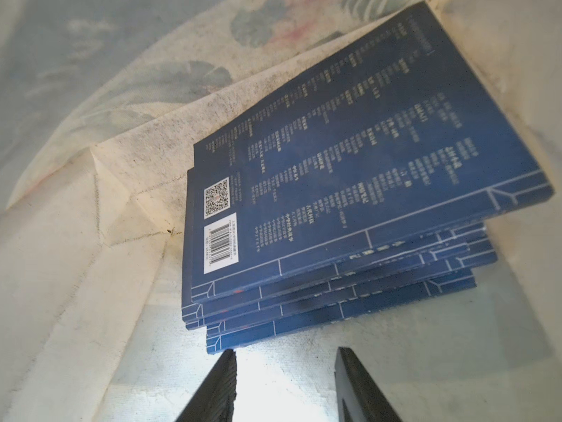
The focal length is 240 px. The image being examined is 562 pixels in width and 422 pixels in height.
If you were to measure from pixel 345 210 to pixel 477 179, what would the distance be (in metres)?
0.056

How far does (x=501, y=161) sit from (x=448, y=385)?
0.362 ft

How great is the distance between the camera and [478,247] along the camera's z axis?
0.429 ft

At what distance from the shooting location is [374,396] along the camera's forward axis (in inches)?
2.55

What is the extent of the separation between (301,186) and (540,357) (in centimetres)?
14.3

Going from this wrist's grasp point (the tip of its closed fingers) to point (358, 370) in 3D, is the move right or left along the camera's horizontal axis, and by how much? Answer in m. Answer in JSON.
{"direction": "right", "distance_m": 0.022}

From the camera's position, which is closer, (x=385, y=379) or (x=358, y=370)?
(x=358, y=370)

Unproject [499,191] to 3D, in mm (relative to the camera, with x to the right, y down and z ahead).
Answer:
(87, -7, 92)

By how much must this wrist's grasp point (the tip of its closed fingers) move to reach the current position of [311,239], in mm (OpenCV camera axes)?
(13, -39, 37)

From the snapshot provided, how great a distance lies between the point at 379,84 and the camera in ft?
0.451

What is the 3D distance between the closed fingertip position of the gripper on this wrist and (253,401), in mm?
111

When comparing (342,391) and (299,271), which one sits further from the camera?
(299,271)

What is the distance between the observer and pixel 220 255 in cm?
15.9

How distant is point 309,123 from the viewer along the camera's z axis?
0.507 feet

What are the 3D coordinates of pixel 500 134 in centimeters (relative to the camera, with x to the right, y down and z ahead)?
(9.3, -3.0, 9.8)

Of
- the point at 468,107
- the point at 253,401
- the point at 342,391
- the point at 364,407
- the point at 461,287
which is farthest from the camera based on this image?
the point at 253,401

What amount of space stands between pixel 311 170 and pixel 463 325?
119 mm

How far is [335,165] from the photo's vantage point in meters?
0.134

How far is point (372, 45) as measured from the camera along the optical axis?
15.1 cm

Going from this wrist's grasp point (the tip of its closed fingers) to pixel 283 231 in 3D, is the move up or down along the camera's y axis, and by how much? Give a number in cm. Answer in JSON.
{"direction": "up", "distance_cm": 4.2}

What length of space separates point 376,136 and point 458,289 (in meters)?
0.096

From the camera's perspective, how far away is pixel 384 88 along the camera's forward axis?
13.4 cm

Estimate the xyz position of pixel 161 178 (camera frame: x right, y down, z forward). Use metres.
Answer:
(-0.111, -0.028, 0.225)

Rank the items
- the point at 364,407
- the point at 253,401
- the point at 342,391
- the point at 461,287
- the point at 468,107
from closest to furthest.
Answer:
the point at 364,407, the point at 342,391, the point at 468,107, the point at 461,287, the point at 253,401

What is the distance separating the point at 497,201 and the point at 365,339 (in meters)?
0.104

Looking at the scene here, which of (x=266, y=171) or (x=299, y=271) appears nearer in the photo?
(x=299, y=271)

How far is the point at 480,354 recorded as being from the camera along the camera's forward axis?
120 millimetres
